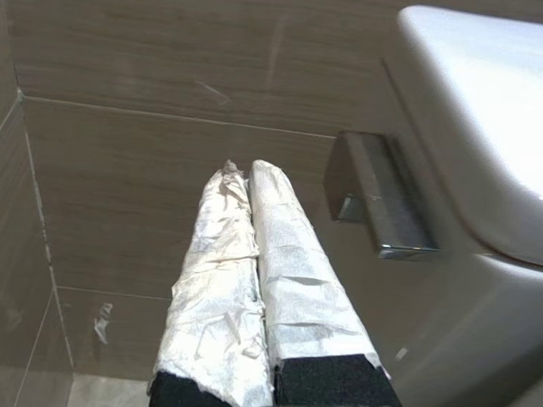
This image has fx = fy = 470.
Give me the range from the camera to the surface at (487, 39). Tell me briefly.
The depth at the surface at (487, 39) is 0.257 m.
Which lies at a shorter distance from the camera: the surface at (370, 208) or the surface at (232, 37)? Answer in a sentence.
In the depth comparison of the surface at (370, 208) and the surface at (232, 37), the closer one is the surface at (370, 208).
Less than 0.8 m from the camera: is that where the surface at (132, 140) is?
yes
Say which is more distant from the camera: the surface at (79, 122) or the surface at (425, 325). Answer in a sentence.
Between the surface at (79, 122) and the surface at (425, 325), the greater distance from the camera belongs to the surface at (79, 122).
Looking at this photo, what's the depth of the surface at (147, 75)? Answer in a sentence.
The photo places the surface at (147, 75) at a depth of 0.391 m.
